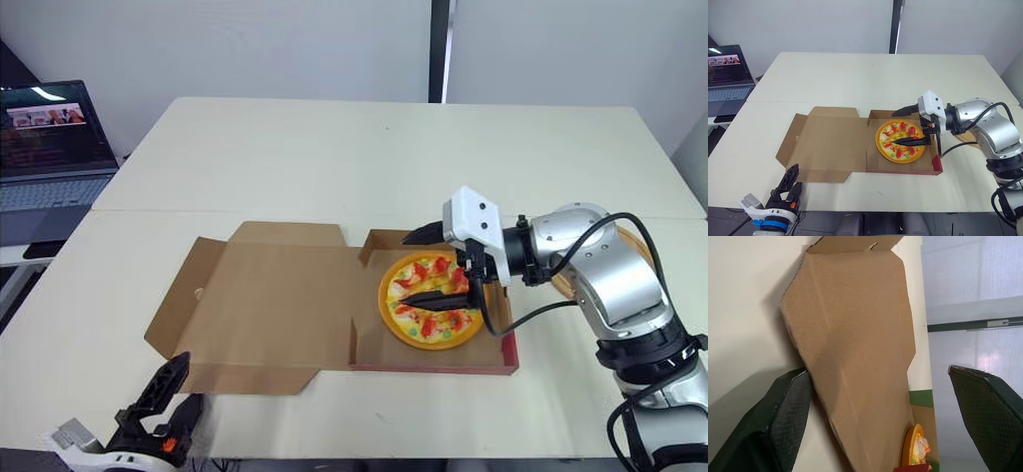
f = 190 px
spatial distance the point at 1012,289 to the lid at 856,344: 93.1 cm.
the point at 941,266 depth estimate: 81.1 cm.
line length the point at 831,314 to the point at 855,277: 5.3 cm.
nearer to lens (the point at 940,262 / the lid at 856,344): The lid at 856,344.
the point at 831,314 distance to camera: 11.4 cm.
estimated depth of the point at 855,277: 15.1 cm.
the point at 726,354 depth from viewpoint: 7.0 cm.
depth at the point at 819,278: 10.6 cm.
